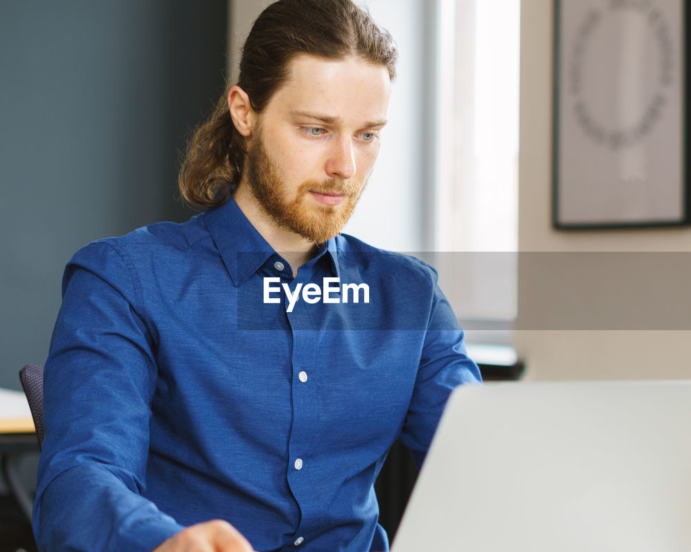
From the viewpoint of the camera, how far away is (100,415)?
107 centimetres

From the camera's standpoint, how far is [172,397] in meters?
1.29

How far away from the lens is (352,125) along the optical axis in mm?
1356

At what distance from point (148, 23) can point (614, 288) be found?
2.45 metres

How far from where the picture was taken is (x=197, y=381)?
1.27 m

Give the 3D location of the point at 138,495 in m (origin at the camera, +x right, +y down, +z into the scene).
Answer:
(-0.20, 0.21, 0.96)

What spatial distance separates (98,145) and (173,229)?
2872mm

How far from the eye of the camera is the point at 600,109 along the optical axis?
107 inches

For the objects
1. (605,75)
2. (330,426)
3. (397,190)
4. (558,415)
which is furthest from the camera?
(397,190)

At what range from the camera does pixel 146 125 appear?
4216 millimetres

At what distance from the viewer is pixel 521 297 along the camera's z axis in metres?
2.93

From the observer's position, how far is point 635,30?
262 centimetres

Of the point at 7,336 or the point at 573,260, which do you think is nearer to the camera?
the point at 573,260

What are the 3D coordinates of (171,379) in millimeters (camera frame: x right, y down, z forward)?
(-222, 132, 1275)

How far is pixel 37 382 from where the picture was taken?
133 cm

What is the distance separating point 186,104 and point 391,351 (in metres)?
3.12

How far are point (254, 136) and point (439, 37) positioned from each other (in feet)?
7.57

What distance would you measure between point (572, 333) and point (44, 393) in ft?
6.27

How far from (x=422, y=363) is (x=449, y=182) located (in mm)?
2244

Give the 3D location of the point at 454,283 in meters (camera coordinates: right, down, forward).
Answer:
(0.39, 0.03, 3.53)

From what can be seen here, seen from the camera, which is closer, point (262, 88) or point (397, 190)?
point (262, 88)

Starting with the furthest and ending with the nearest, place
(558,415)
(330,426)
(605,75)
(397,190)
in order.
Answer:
(397,190) → (605,75) → (330,426) → (558,415)

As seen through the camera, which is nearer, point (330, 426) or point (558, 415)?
point (558, 415)
